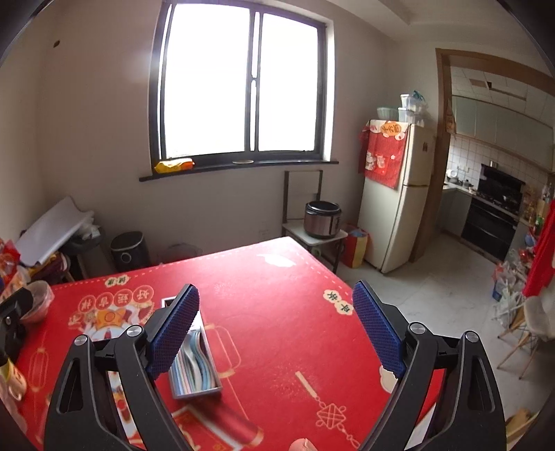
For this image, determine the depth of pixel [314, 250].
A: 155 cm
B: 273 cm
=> A
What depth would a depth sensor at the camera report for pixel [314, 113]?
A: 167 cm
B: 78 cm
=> A
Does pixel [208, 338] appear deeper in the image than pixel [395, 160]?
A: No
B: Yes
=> A
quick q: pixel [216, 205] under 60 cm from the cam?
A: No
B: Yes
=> A
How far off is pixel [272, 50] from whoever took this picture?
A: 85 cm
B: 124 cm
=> B
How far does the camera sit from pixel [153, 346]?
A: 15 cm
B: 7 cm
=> B
